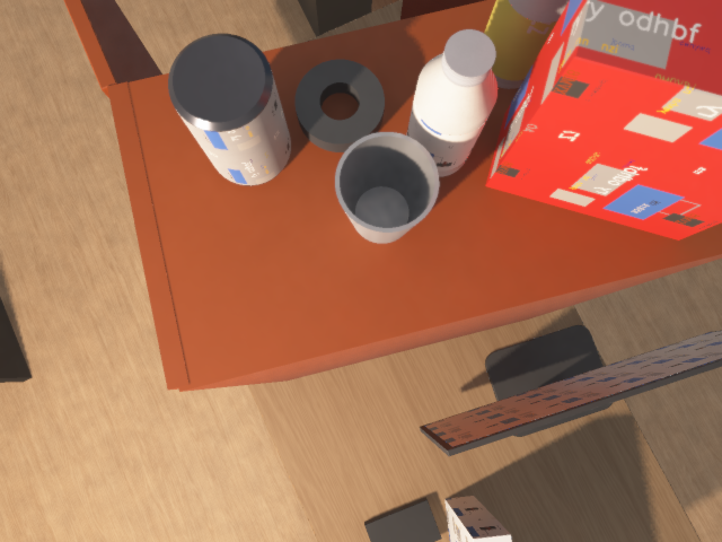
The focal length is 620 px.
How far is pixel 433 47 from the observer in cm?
52.6

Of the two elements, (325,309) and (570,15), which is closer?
(570,15)

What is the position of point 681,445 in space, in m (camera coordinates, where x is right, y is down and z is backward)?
(1.009, 0.548, -1.963)

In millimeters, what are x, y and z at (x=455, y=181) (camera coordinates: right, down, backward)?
(77, -73, -507)

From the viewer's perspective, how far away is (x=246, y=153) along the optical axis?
1.415 ft

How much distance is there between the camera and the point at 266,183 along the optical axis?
1.659 ft

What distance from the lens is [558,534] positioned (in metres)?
1.178

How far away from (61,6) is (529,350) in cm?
200.5

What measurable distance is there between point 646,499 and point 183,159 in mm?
1103

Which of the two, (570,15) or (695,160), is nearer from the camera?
(570,15)

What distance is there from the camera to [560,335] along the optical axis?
4.032 feet

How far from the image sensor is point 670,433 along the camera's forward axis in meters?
1.969

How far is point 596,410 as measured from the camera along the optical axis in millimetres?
1206

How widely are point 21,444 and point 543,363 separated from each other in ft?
5.352

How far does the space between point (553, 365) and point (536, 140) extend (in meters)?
0.903

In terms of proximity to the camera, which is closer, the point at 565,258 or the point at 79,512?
the point at 565,258

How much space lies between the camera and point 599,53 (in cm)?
30.1
